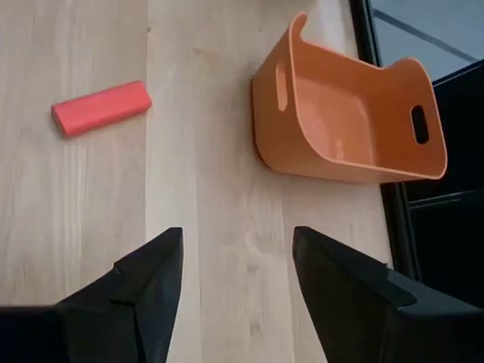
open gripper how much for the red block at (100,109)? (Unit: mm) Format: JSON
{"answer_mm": 26}
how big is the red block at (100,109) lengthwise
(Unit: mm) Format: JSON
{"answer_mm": 75}
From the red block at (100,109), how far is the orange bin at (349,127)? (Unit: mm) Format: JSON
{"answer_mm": 297}
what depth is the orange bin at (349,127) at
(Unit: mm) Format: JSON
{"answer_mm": 400}
